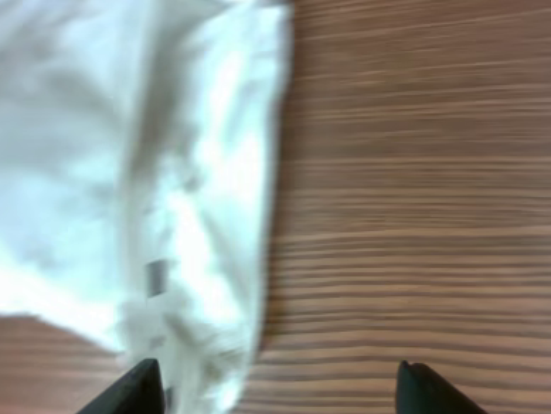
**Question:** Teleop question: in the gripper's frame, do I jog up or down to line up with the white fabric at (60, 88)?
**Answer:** Up.

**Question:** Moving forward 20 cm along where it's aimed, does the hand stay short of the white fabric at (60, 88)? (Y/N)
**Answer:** N.

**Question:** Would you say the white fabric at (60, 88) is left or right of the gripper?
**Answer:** Left.

